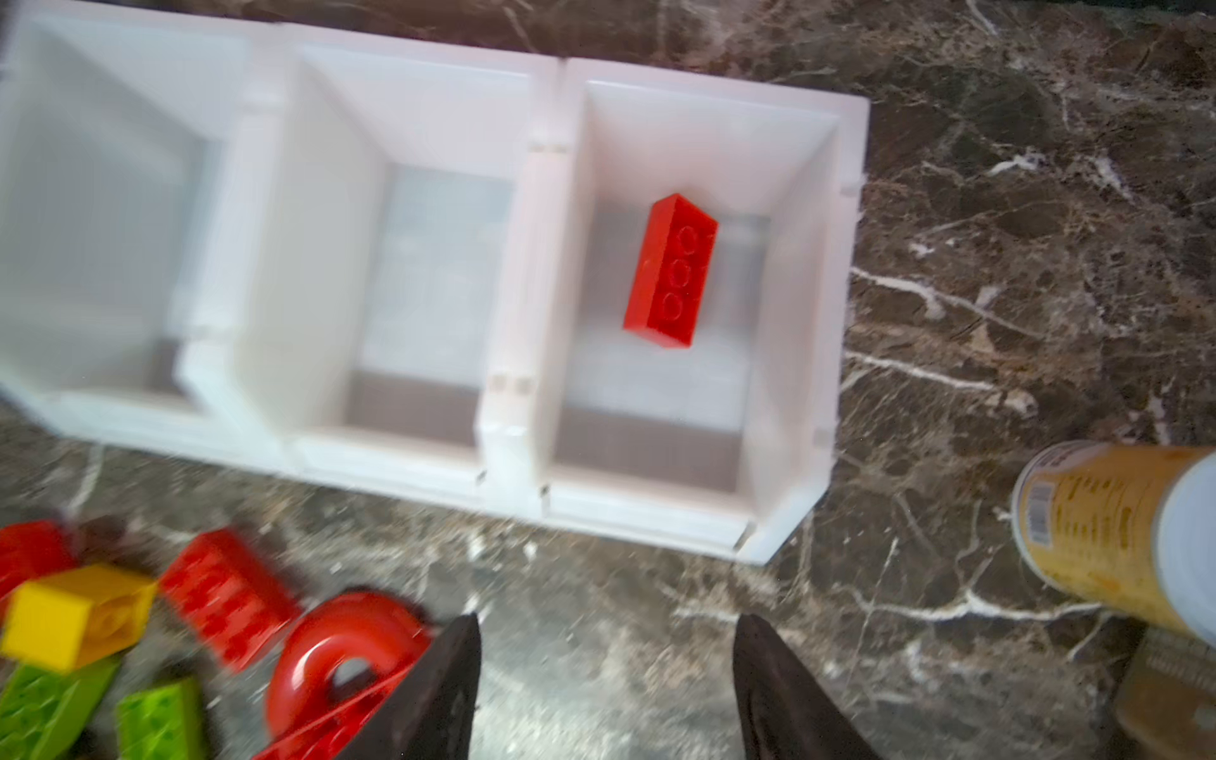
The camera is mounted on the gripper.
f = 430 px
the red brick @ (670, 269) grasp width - 35 millimetres
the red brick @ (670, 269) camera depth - 208 millimetres
